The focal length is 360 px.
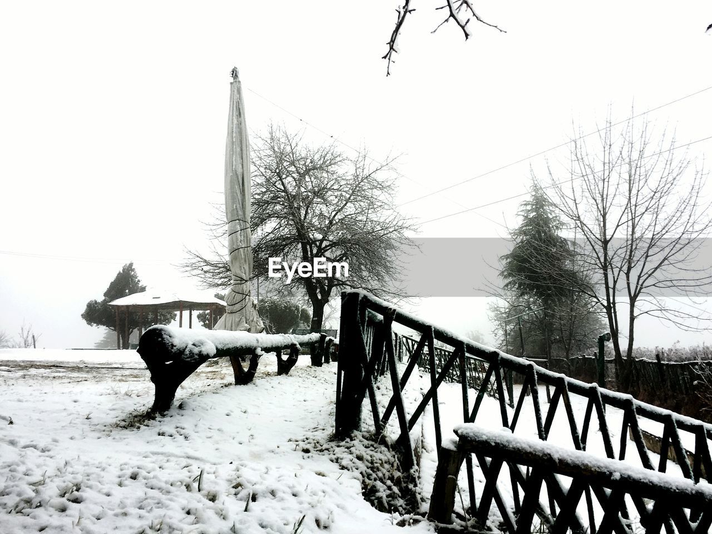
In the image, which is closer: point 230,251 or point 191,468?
point 191,468

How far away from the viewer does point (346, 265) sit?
38.7ft

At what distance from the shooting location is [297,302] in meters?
20.5

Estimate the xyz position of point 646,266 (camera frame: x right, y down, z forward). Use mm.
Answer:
(7508, -22, 9258)

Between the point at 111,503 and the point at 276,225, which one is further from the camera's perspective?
the point at 276,225

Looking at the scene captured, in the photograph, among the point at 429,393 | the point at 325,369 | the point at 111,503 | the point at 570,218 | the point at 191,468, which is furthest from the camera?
the point at 570,218

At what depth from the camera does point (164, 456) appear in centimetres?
233

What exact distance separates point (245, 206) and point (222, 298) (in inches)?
911

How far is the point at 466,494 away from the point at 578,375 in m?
15.2

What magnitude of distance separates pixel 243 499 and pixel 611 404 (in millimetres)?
2693

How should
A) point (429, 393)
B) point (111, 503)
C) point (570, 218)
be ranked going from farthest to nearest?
point (570, 218), point (429, 393), point (111, 503)

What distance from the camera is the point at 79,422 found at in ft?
9.40

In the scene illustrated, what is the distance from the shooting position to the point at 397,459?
104 inches

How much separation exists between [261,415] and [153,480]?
169cm

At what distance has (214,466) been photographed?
2197mm

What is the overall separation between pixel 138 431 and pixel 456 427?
2.43 m

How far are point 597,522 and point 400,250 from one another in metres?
10.7

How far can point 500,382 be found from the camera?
2.64 metres

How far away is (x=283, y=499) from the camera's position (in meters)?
1.96

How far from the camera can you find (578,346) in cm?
2108

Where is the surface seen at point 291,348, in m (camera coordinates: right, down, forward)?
(-1.07, 1.35, 5.91)

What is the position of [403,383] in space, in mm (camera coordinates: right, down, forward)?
(381, 946, 2902)

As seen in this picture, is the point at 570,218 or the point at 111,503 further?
the point at 570,218
